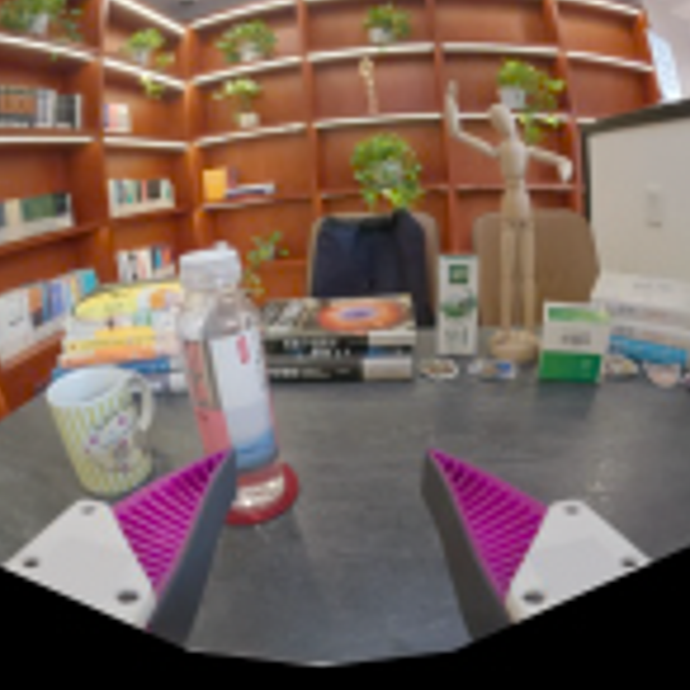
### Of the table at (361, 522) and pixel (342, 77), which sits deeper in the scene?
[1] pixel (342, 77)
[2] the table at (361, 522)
[1] pixel (342, 77)

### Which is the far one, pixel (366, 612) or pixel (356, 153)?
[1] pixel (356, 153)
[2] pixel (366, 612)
[1] pixel (356, 153)

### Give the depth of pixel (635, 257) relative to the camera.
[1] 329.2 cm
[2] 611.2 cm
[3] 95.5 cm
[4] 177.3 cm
[3] 95.5 cm

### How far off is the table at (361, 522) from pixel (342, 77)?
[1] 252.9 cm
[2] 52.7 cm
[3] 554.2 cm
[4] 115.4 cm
[1] 252.9 cm

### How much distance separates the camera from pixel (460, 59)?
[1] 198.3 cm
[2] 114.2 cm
[1] 198.3 cm

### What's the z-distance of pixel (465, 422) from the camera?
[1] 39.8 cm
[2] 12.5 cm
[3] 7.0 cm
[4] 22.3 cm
[1] 39.8 cm

